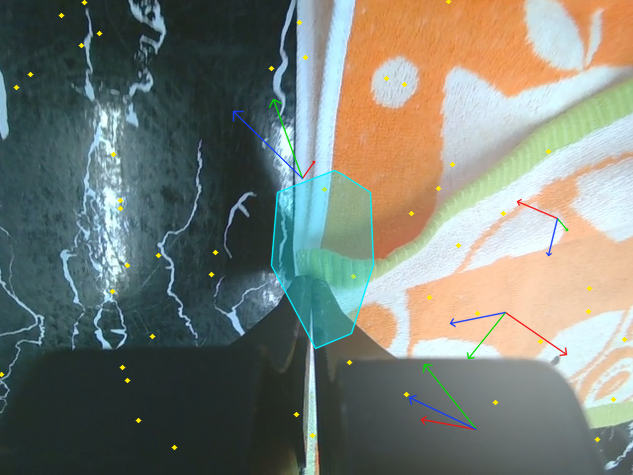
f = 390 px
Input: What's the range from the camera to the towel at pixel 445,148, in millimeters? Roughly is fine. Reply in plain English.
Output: The distance from the camera to the towel at pixel 445,148 is 151 millimetres.
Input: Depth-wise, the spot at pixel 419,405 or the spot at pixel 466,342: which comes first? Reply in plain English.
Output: Of the spot at pixel 419,405 and the spot at pixel 466,342, the one in front from the camera's view is the spot at pixel 419,405.
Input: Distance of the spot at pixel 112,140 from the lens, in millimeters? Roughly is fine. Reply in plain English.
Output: The distance from the camera to the spot at pixel 112,140 comes out to 129 millimetres.
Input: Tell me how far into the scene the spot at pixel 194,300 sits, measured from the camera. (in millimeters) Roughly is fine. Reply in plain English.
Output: In this image, the depth of the spot at pixel 194,300 is roughly 157 millimetres.
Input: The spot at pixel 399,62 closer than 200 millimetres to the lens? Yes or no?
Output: yes
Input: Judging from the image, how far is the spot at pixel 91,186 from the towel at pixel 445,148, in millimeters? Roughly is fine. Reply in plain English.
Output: The distance separating the spot at pixel 91,186 and the towel at pixel 445,148 is roughly 131 millimetres.
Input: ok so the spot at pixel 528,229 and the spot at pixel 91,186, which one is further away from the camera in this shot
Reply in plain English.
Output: Seen from the camera, of the spot at pixel 528,229 and the spot at pixel 91,186 the further one is the spot at pixel 528,229.
